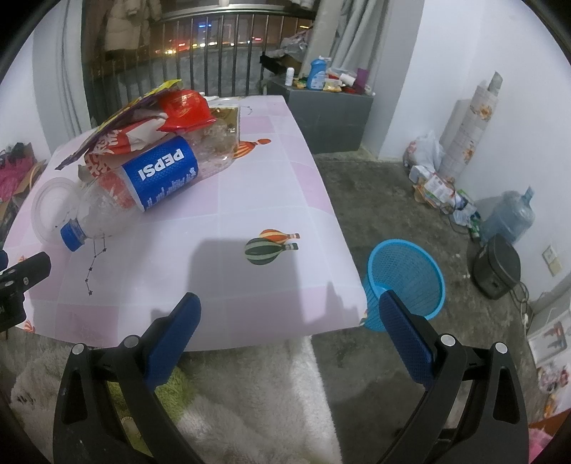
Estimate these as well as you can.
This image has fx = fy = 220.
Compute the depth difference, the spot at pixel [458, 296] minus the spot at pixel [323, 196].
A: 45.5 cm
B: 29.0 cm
A
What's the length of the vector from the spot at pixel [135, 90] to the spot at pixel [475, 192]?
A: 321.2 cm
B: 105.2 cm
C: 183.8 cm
A
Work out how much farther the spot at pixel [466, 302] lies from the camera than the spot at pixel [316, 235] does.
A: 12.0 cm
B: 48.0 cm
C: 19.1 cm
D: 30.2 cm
B
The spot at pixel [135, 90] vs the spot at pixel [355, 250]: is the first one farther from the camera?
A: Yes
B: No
A
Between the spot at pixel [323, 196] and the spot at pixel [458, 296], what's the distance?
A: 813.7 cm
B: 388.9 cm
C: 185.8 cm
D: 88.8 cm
D
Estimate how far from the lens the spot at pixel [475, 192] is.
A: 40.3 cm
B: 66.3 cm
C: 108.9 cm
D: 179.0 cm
C
